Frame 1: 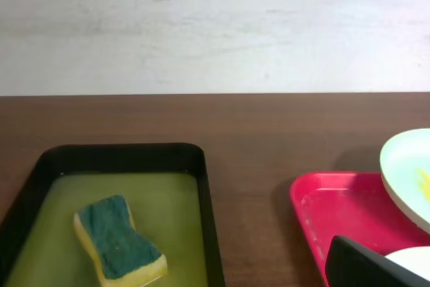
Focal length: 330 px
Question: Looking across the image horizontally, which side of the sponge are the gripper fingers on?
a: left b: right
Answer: b

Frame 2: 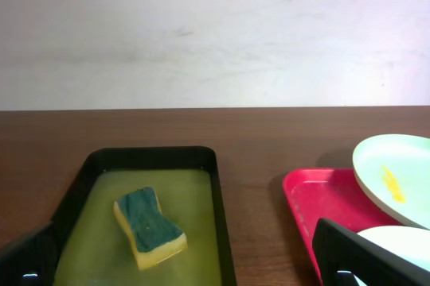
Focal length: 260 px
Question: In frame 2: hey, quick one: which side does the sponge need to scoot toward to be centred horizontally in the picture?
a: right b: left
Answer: a

